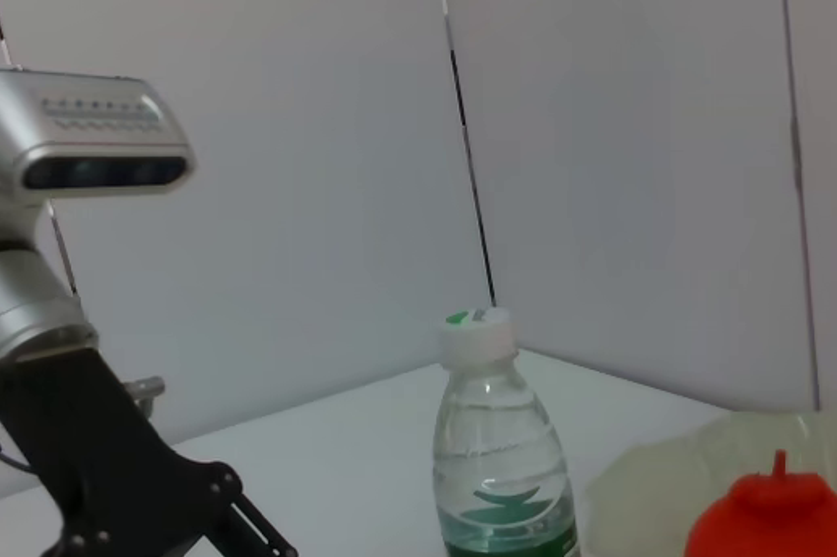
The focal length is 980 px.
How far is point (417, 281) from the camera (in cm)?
101.1
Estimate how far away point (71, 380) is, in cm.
40.6
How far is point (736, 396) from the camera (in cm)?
76.2
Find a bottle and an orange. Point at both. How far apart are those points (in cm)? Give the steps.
Bottle: pixel (511, 544), depth ≈ 41.7 cm
Orange: pixel (769, 551), depth ≈ 43.7 cm
Gap across the image ≈ 11.7 cm
Depth gap = 43.7 − 41.7 = 2.0 cm
Straight-line distance = √(gap across the image² + depth gap²) = √(11.7² + 2.0²) = 11.9 cm
